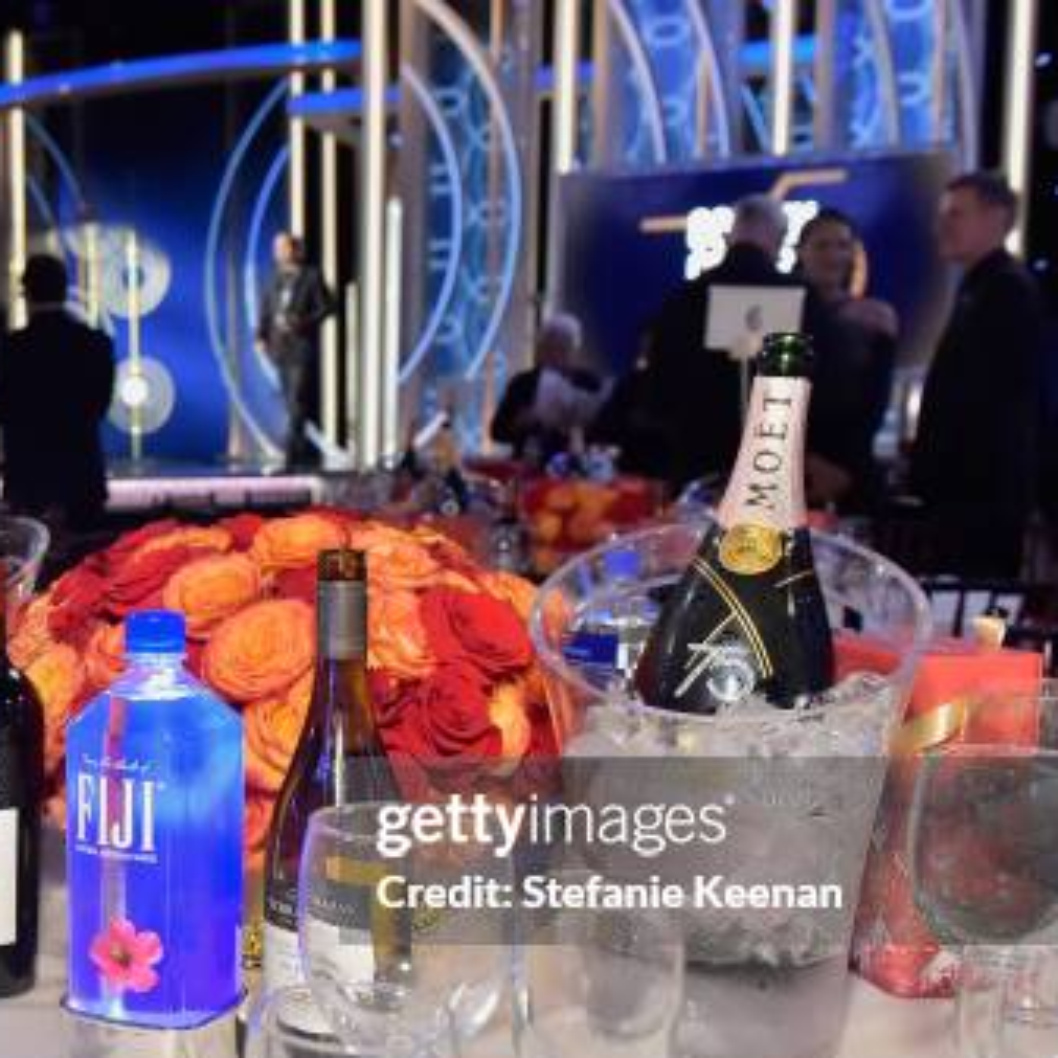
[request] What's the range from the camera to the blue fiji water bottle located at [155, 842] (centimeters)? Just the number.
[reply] 151.1
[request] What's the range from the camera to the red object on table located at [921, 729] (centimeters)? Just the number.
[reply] 171.9
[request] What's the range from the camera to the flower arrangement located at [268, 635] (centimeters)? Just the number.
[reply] 168.1
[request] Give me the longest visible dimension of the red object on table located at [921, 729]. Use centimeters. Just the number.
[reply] 23.7
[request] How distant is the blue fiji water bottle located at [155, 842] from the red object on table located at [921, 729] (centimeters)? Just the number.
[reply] 54.7
